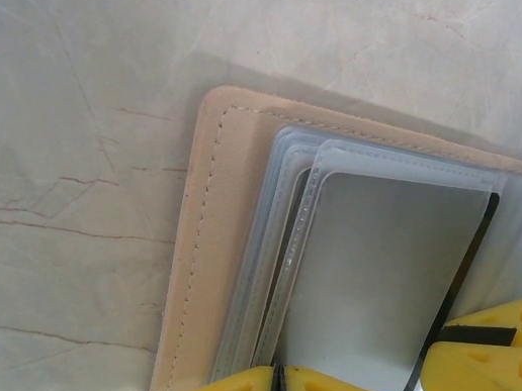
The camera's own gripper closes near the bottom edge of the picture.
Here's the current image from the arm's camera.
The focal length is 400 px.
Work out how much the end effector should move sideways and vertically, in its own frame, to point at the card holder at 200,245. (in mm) 16 mm to the left and 34 mm up
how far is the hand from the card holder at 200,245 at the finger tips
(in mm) 39 mm
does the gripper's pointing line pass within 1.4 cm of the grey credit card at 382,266 no
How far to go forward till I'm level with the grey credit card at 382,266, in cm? 2 cm
